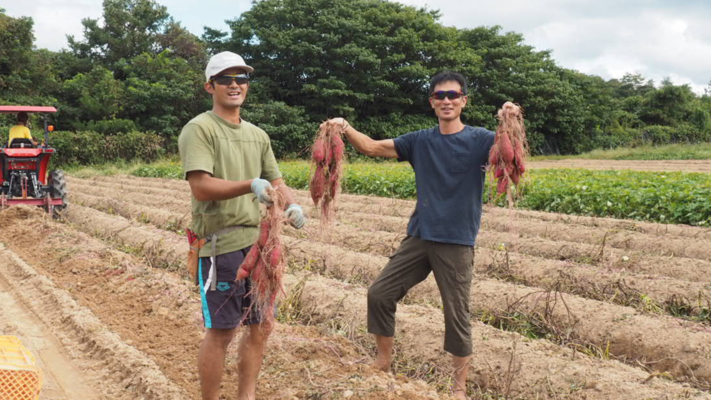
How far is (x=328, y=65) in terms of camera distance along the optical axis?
3247 cm

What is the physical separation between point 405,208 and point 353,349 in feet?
25.4

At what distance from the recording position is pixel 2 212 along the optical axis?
10.7 metres

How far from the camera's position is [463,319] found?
12.7 ft

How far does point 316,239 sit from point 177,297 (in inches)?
112

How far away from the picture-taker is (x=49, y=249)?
856cm

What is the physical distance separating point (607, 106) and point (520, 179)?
40.4 m

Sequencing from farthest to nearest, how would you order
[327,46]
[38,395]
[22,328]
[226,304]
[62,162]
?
[327,46], [62,162], [22,328], [226,304], [38,395]

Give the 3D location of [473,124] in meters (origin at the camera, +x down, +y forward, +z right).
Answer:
(-3.88, 34.26, 6.05)

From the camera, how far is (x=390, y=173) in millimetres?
17069

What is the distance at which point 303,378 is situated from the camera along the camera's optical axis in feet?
13.5

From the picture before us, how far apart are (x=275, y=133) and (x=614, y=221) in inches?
830

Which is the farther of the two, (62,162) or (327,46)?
(327,46)

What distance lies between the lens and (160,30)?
37.7 m

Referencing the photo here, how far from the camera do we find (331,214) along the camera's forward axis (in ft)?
12.9

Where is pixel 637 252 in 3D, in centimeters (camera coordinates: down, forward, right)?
(58, 750, 315)

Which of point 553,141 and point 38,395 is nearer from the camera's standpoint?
point 38,395

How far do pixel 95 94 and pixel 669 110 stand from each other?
112 ft

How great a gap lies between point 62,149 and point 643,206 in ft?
71.3

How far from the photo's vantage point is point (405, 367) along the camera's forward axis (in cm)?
457

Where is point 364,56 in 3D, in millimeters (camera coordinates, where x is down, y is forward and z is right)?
(-6674, 31050, 426)

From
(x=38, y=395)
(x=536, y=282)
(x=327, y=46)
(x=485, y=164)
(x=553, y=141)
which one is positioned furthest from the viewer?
(x=553, y=141)

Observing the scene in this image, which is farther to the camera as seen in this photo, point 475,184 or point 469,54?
point 469,54
